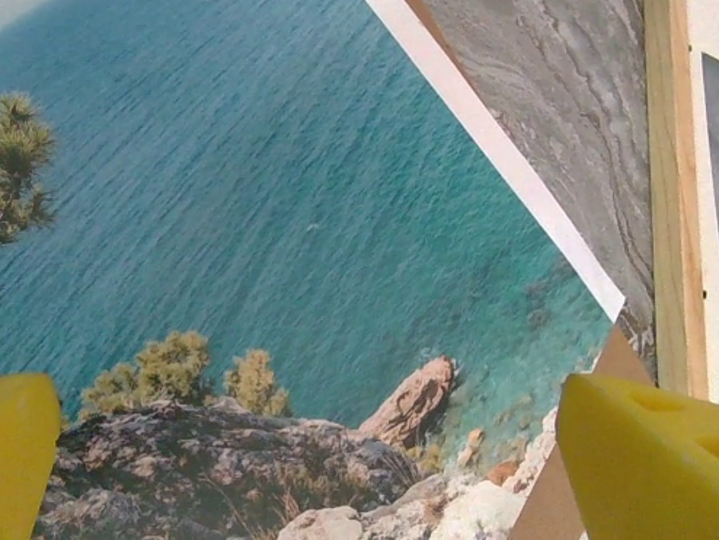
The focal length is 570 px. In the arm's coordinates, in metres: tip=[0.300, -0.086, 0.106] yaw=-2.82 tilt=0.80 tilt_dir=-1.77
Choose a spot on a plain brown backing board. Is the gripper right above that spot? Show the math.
Plain brown backing board: pixel (549, 517)
Going straight down, the gripper lands at: (172, 369)
Error right in the image ≈ 0.154 m
Error up in the image ≈ -0.063 m
Image right, in the arm's axes = (cos(yaw), sin(yaw)) = (cos(-2.82), sin(-2.82)) = (-0.949, -0.316)
Image up, in the arm's axes = (-sin(yaw), cos(yaw)) = (0.316, -0.949)
Move = error right × image right + error up × image up = 0.154 × (-0.949, -0.316) + (-0.063) × (0.316, -0.949) = (-0.166, 0.011) m
Goal = tip + move = (0.300, -0.086) + (-0.166, 0.011) = (0.134, -0.075) m
Distance to move = √((-0.166)² + 0.011²) = 0.166 m
Lined up (within 0.02 m)? 0.166 ≥ 0.02, so no
